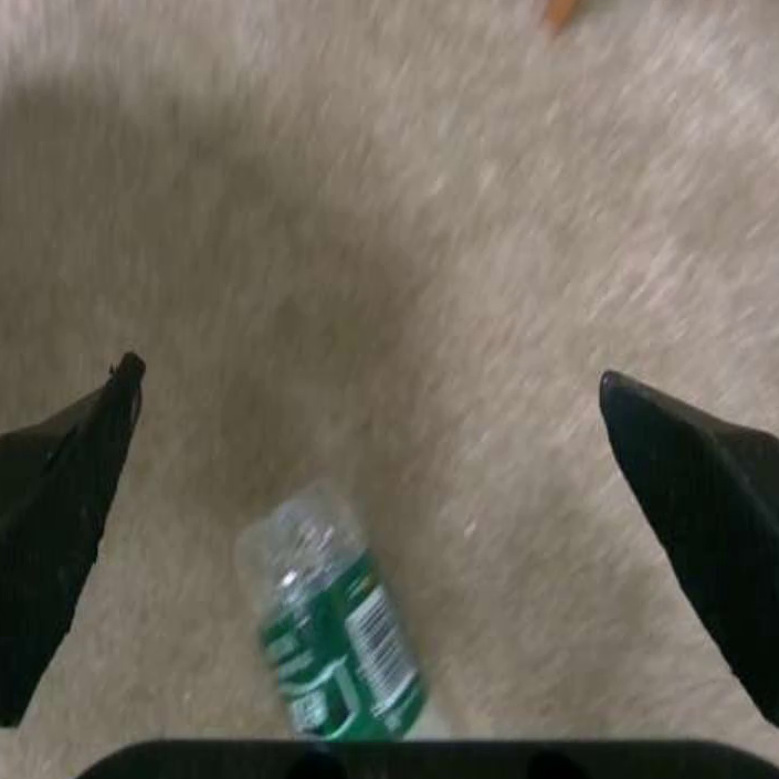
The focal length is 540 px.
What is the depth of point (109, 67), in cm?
24.2
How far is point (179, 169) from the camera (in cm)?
23.4
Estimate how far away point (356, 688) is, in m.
0.200
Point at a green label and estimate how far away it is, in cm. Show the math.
Location: (348, 677)
Edge pixels: (279, 686), (402, 637)
Apparent size = sqrt((402 - 279)^2 + (686 - 637)^2) = 132 px
True size: about 4.9 cm
Distance = focal length * true size / apparent size = 540 * 4.9 / 132 = 20.0 cm
